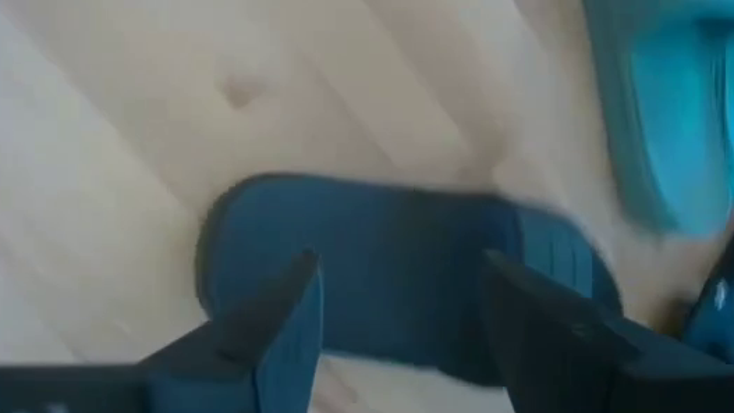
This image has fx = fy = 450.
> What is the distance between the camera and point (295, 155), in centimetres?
Roughly 23.4 centimetres from the viewpoint.
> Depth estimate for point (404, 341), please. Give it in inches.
Roughly 8.8 inches from the viewpoint.
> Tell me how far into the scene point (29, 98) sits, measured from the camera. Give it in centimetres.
Around 19.0 centimetres.
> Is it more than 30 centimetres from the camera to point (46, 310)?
No
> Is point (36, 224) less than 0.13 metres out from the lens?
No
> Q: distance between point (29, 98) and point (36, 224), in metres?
~0.055 metres
